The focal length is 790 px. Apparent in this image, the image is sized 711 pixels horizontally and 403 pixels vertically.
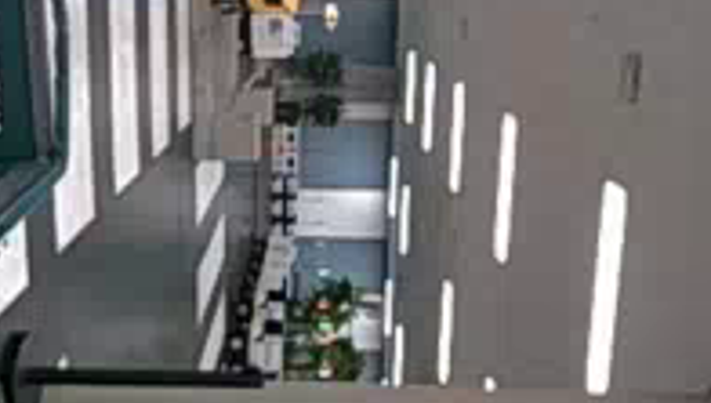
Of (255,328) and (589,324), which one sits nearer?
(589,324)

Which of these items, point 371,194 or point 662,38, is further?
point 371,194

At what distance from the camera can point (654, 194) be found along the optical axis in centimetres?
385.9

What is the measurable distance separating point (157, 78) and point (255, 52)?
3982 millimetres

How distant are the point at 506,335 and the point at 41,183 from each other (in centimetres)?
646.4

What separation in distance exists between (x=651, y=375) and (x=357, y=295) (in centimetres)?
715.1

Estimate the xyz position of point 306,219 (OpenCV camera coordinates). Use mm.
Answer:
(-700, 241, 10931)

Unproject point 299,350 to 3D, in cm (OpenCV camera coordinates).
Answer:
(-73.8, 188.5, 1013.2)

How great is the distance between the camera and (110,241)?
3990 mm

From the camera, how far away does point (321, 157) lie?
1082.3cm

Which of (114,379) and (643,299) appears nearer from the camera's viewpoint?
(114,379)

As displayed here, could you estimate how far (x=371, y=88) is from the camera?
1065.0 cm

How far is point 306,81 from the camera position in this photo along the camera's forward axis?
10.660m

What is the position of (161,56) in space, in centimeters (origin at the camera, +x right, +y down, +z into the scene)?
(-129.7, -96.8, 511.1)

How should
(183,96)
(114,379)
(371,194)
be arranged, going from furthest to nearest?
(371,194), (183,96), (114,379)

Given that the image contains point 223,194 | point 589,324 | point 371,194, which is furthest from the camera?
point 371,194

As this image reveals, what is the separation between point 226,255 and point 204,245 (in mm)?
1821

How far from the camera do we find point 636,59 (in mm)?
4075

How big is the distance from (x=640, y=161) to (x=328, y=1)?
23.516 ft

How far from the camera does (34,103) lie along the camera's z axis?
48.0 centimetres

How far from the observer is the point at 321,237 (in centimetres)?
1096.1

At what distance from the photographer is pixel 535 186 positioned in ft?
19.310

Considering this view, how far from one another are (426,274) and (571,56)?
5.409 m
